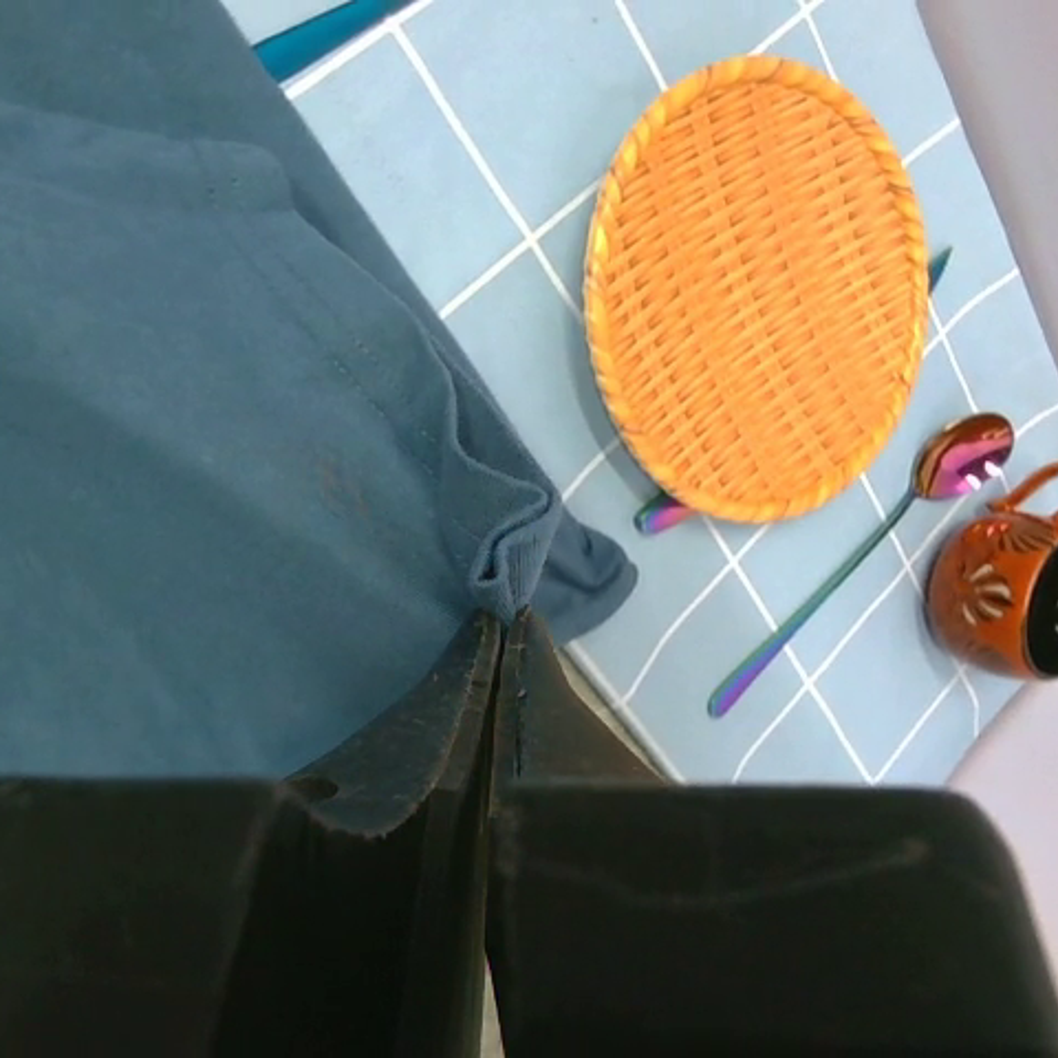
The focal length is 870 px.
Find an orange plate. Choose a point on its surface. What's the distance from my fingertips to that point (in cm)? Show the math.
Where the fingertips would meet: at (504, 632), depth ~ 14.9 cm
Orange plate: at (761, 285), depth ~ 35.5 cm
Ahead = object depth - fingertip depth = 35.5 - 14.9 = 20.6 cm
Right of the fingertips ~ 9.8 cm
Down from the fingertips ~ -11.7 cm
Distance = sqrt(ahead**2 + right**2 + down**2) = sqrt(20.6**2 + 9.8**2 + (-11.7)**2) = 25.6 cm
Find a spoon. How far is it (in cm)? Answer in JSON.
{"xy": [970, 450], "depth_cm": 41.8}
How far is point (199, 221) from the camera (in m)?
0.261
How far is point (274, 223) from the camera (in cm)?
26.7
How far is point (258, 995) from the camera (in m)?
0.034
